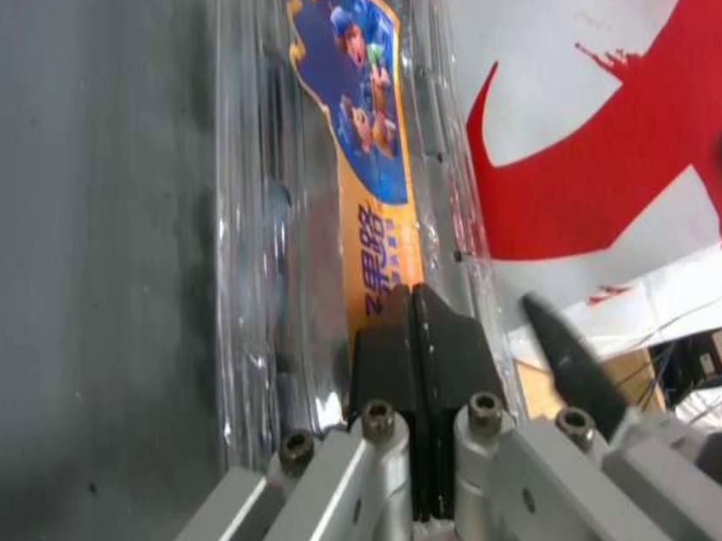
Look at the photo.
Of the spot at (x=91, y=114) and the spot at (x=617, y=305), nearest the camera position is the spot at (x=91, y=114).
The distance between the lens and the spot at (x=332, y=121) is 153 millimetres.
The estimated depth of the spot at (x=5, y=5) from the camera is 103 millimetres.
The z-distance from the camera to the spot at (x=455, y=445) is 96 millimetres.
